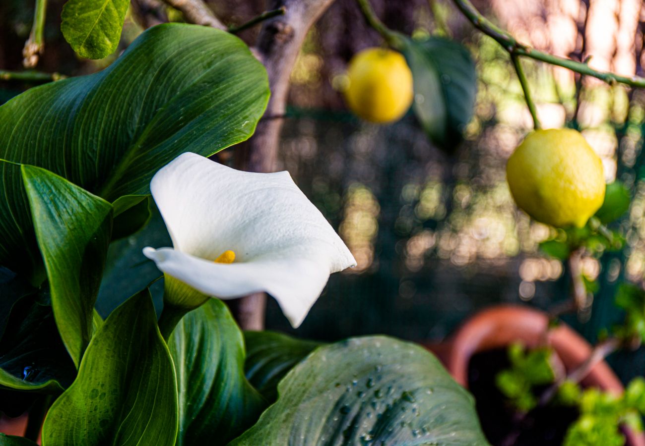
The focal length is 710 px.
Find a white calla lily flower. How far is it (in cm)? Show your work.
Pixel: (242, 236)
Endpoints: (155, 201), (354, 265)
Apparent size = √((354 − 155)² + (265 − 201)²) = 209 px
Physical size ≈ 10.9 cm
Distance from the camera = focal length × physical size / apparent size = 710 × 10.9 / 209 = 37.0 cm
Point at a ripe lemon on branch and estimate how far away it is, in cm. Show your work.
Pixel: (556, 178)
Endpoints: (524, 139), (590, 216)
Apparent size = √((590 − 524)² + (216 − 139)²) = 101 px
Physical size ≈ 6.8 cm
Distance from the camera = focal length × physical size / apparent size = 710 × 6.8 / 101 = 47.8 cm
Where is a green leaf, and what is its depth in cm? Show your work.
Pixel: (70, 250)
Endpoints: (58, 177), (80, 360)
Apparent size = √((80 − 58)² + (360 − 177)²) = 184 px
Physical size ≈ 9.9 cm
Distance from the camera = focal length × physical size / apparent size = 710 × 9.9 / 184 = 38.2 cm
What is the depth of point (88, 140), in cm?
43.8
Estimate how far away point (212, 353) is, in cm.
48.1
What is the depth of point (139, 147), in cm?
44.3
